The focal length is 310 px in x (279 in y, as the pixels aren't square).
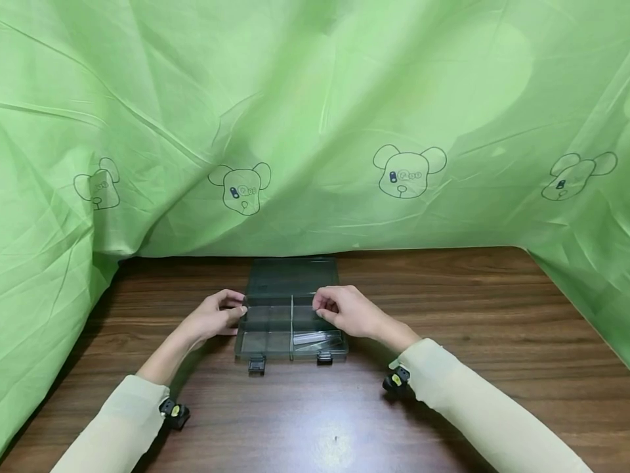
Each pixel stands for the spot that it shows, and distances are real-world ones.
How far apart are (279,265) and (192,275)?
0.203 m

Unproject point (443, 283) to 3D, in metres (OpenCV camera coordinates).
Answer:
(0.280, 0.114, 0.683)

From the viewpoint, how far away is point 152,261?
0.742 m

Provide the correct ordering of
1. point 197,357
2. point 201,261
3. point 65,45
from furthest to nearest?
point 201,261 → point 197,357 → point 65,45

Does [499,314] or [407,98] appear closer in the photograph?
[407,98]

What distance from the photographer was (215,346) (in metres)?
0.563

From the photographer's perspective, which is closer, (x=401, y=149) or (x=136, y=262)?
(x=401, y=149)

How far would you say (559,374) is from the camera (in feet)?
1.757

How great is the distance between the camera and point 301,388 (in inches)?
20.06

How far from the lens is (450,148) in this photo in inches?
20.19

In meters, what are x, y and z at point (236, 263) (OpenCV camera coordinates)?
(-0.188, 0.071, 0.724)

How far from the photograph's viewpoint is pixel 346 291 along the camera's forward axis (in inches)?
20.32

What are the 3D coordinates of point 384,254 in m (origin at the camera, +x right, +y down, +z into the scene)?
(0.176, 0.050, 0.783)

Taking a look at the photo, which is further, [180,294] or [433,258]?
[433,258]

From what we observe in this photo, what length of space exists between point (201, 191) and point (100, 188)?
19.2cm

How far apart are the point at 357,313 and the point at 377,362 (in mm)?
132

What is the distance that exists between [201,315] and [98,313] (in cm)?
29.5

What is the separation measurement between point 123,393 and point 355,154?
51.4 centimetres

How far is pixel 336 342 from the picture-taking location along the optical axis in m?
0.566

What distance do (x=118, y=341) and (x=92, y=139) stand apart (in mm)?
412

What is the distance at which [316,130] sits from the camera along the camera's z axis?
455mm

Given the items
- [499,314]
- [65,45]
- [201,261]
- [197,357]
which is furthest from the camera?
[201,261]

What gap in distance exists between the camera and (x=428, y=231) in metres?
0.674
